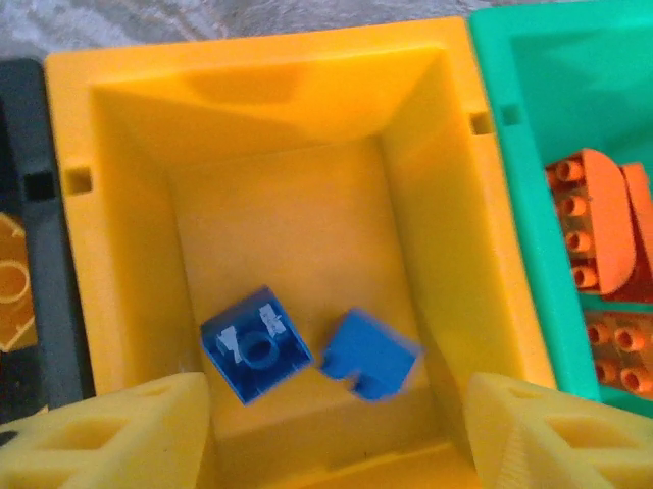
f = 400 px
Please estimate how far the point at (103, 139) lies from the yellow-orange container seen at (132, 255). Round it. ~0.03 m
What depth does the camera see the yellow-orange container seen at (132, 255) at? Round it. ~0.11 m
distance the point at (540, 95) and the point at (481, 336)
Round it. ~0.11 m
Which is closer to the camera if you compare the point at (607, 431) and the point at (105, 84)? The point at (607, 431)
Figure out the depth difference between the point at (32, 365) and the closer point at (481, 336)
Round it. ~0.03 m
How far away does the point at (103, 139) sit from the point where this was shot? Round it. ~0.10 m
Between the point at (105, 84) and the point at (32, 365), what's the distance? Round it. ~0.13 m
